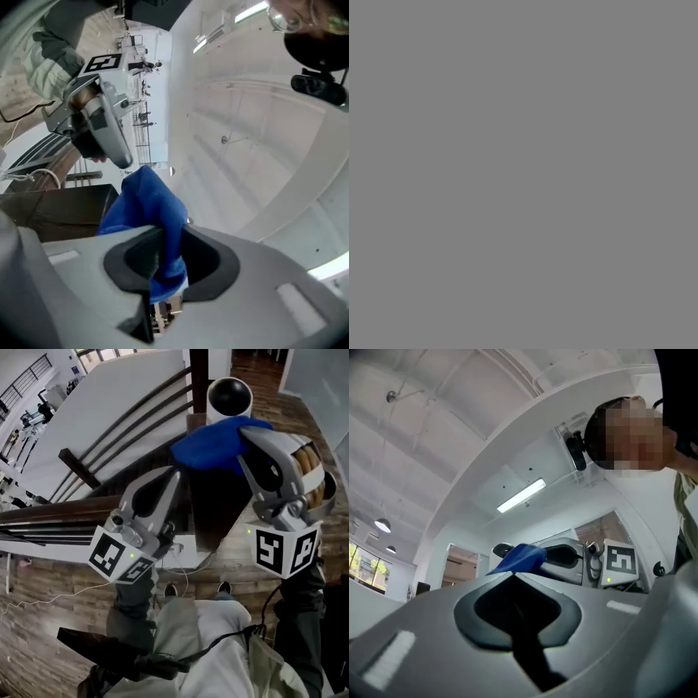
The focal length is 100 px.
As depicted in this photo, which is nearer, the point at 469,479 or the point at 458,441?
the point at 469,479

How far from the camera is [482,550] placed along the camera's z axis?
298.0 cm

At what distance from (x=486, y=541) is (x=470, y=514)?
40.54 inches

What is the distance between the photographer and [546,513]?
2.814m

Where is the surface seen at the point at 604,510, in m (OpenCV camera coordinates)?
(1.681, -0.268, 1.891)

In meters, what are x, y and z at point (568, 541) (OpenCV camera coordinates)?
(0.098, 0.037, 0.217)

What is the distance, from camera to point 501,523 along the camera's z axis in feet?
12.140

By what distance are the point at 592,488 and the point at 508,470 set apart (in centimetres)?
206.5

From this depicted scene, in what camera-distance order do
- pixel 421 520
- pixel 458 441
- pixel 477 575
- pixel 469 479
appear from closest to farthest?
pixel 469 479
pixel 458 441
pixel 477 575
pixel 421 520

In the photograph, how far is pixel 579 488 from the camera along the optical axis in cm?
252.2

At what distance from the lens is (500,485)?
103.60 inches

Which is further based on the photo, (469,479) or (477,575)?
(477,575)

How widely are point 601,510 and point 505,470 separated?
2246mm

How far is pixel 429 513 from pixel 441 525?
2227 millimetres

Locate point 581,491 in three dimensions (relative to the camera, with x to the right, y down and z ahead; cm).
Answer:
(149.0, -82.3, 244.9)

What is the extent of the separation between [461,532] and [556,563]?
318.0 cm

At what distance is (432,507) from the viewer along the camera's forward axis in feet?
8.375

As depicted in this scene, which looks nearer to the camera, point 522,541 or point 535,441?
point 535,441

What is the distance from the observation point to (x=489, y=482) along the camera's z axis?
8.264 feet

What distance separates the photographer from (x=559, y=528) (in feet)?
7.814

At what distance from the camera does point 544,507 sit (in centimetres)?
294.3

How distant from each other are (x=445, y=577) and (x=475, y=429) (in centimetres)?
630.4

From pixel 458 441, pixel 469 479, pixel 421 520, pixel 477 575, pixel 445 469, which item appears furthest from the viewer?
pixel 421 520
